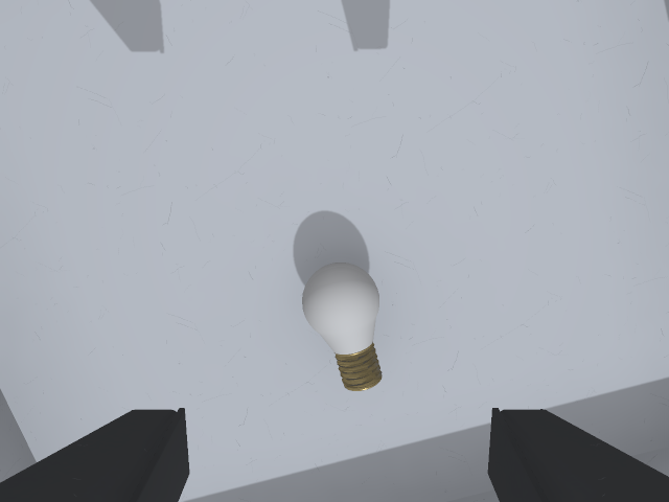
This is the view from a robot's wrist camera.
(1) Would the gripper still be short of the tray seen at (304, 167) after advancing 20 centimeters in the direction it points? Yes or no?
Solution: No.
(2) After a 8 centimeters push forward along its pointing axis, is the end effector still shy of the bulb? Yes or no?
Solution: No.
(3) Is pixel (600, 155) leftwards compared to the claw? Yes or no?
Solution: No.
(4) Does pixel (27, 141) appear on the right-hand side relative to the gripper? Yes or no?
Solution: No.
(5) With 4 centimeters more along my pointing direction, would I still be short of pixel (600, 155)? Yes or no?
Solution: Yes.
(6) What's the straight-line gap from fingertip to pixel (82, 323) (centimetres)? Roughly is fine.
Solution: 11 centimeters.
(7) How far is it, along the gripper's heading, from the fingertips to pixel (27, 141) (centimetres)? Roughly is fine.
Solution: 8 centimeters.
